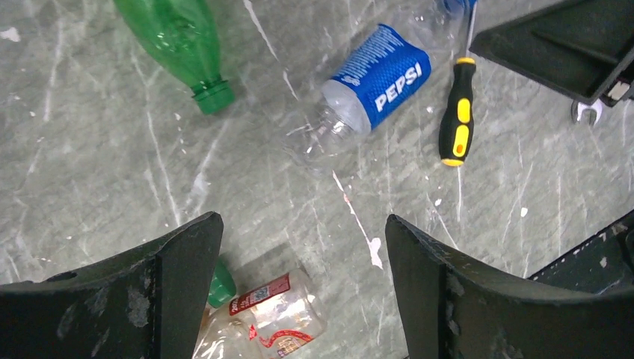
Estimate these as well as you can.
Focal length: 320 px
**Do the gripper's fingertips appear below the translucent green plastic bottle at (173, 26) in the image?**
Yes

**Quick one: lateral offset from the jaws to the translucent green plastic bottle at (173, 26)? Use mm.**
Left: 97 mm

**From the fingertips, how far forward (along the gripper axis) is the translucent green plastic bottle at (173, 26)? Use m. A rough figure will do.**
About 0.15 m

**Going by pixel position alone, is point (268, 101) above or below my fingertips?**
Above

